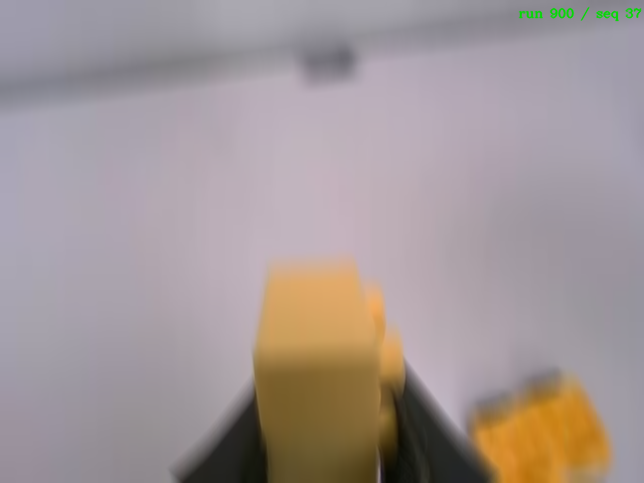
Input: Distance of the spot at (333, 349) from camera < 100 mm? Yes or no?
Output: Yes.
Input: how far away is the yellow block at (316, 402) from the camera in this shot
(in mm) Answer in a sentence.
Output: In camera coordinates, the yellow block at (316, 402) has a depth of 62 mm.
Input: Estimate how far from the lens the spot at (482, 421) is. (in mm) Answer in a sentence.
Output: The camera is separated from the spot at (482, 421) by 279 mm.
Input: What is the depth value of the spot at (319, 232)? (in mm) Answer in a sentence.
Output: The distance between the camera and the spot at (319, 232) comes out to 335 mm.
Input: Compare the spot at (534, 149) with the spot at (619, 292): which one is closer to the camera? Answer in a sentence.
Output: The spot at (534, 149) and the spot at (619, 292) differ in depth, and the closer of them is the spot at (619, 292).
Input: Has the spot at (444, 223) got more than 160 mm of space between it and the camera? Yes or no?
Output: Yes.
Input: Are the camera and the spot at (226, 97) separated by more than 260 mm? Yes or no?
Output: Yes.
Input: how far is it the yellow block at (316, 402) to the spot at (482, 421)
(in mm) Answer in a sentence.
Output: From the yellow block at (316, 402) to the spot at (482, 421) it is 263 mm.
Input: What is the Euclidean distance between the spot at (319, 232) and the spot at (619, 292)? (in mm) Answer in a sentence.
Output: The 3D distance between the spot at (319, 232) and the spot at (619, 292) comes to 284 mm.
